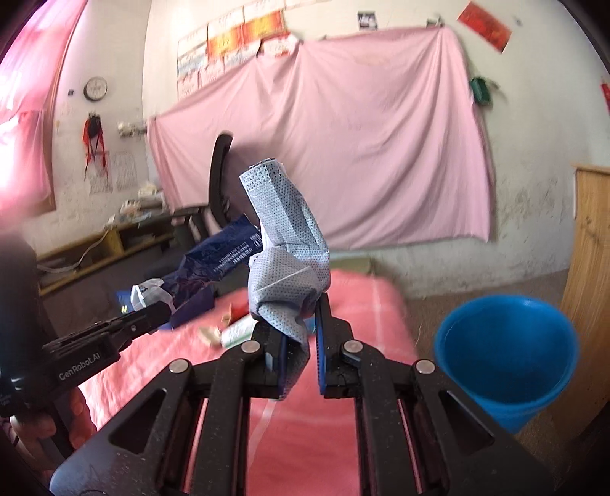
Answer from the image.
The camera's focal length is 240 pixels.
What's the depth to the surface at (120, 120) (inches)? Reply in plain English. The picture puts the surface at (120, 120) at a depth of 45.4 inches.
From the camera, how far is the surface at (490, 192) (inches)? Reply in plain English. In camera coordinates, the surface at (490, 192) has a depth of 32.6 inches.
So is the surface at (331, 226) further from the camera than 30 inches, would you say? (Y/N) Y
